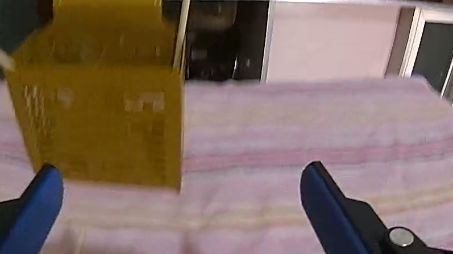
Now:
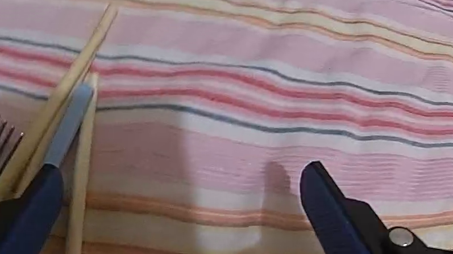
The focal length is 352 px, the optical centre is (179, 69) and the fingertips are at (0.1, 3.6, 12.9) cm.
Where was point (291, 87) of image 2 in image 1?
out of view
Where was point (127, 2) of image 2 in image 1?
[91, 226]
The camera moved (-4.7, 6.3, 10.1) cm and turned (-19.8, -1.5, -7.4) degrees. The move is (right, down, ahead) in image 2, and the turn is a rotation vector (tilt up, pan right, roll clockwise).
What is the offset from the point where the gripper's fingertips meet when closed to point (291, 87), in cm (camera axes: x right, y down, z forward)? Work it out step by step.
Match in image 1: out of view, so can't triangulate
Depth ≈ 16.9 cm
Right of the camera ≈ 5.6 cm
Down from the camera ≈ 0.9 cm
Offset = (right, down, depth) − fingertips = (5.6, 0.9, 16.9) − (0.1, 3.6, 12.9) = (5.5, -2.7, 4.0) cm
Would closing now pinch that exact spot? no
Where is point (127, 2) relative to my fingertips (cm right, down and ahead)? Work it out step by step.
Match in image 1: (91, 226)
Lens distortion: too large to triangulate
Depth ≈ 20.5 cm
Right of the camera = (x − centre x) × depth / focal length = (127 − 179) × 20.5 / 352 = -3.0 cm
Down from the camera = (y − centre y) × depth / focal length = (2 − 69) × 20.5 / 352 = -3.9 cm
Offset = (right, down, depth) − fingertips = (-3.0, -3.9, 20.5) − (0.1, 3.6, 12.9) = (-3.1, -7.5, 7.6) cm
Would closing now pinch that exact spot? no
